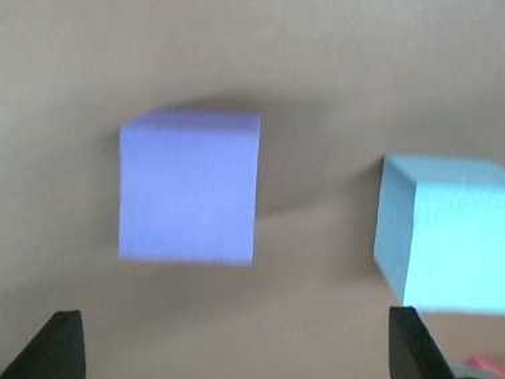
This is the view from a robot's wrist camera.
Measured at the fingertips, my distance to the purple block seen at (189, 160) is 8.2 cm.
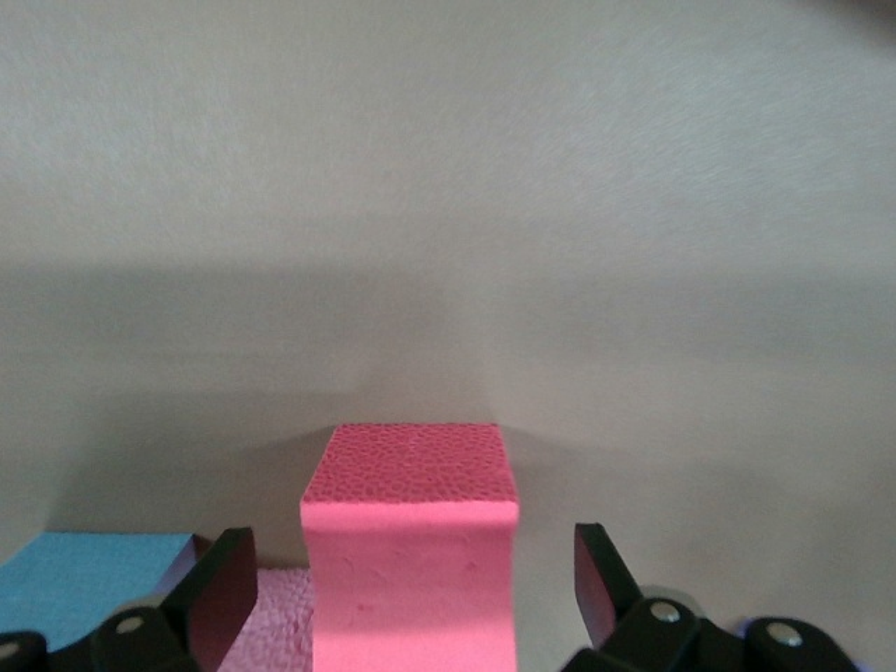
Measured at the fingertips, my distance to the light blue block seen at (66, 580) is 12.8 cm.
